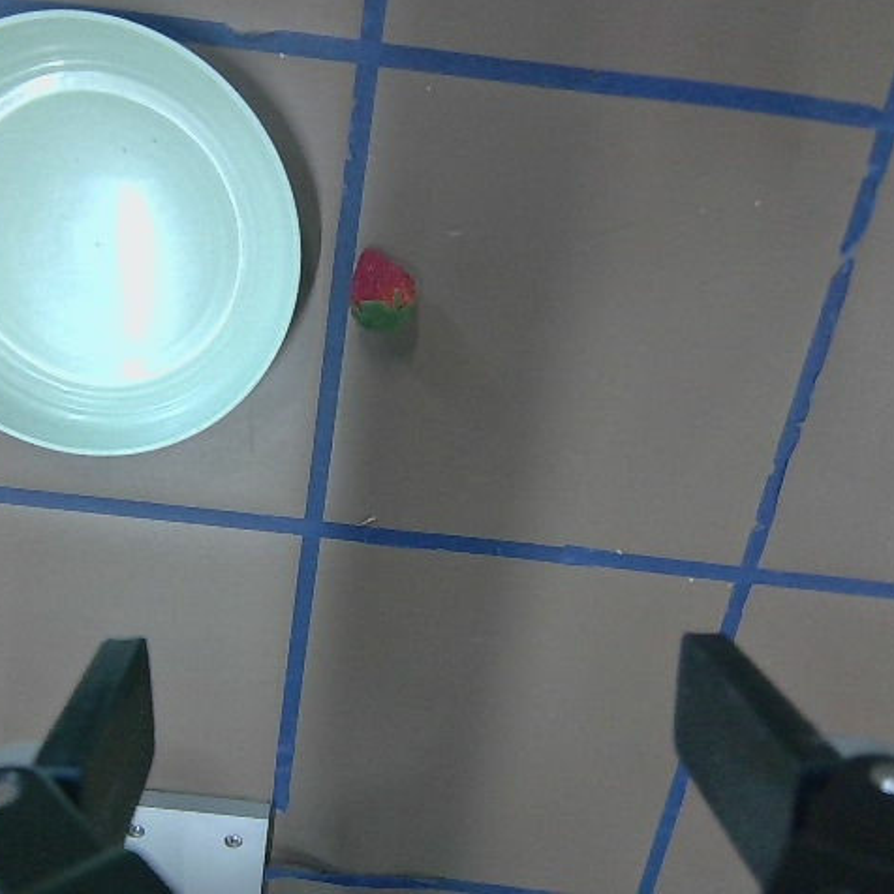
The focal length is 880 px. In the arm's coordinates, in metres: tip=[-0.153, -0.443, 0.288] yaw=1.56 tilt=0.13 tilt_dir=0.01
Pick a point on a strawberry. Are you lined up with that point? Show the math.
Strawberry: at (382, 284)
Spot straight below the gripper: (384, 335)
Error right in the picture ≈ -0.001 m
Error up in the picture ≈ 0.023 m
Picture right, in the arm's axes = (cos(yaw), sin(yaw)) = (cos(1.56), sin(1.56)) = (0.011, 1.000)
Picture up, in the arm's axes = (-sin(yaw), cos(yaw)) = (-1.000, 0.011)
Move = error right × picture right + error up × picture up = -0.001 × (0.011, 1.000) + 0.023 × (-1.000, 0.011) = (-0.023, -0.001) m
Target = tip + move = (-0.153, -0.443) + (-0.023, -0.001) = (-0.176, -0.444) m
Distance to move = √((-0.023)² + (-0.001)²) = 0.023 m
Lined up (within 0.02 m)? 0.023 ≥ 0.02, so no
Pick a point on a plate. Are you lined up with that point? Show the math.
Plate: at (81, 235)
Spot straight below the gripper: (384, 335)
Error right in the picture ≈ -0.141 m
Error up in the picture ≈ 0.045 m
Picture right, in the arm's axes = (cos(yaw), sin(yaw)) = (cos(1.56), sin(1.56)) = (0.011, 1.000)
Picture up, in the arm's axes = (-sin(yaw), cos(yaw)) = (-1.000, 0.011)
Move = error right × picture right + error up × picture up = -0.141 × (0.011, 1.000) + 0.045 × (-1.000, 0.011) = (-0.047, -0.141) m
Target = tip + move = (-0.153, -0.443) + (-0.047, -0.141) = (-0.200, -0.584) m
Distance to move = √((-0.047)² + (-0.141)²) = 0.149 m
Lined up (within 0.02 m)? 0.149 ≥ 0.02, so no
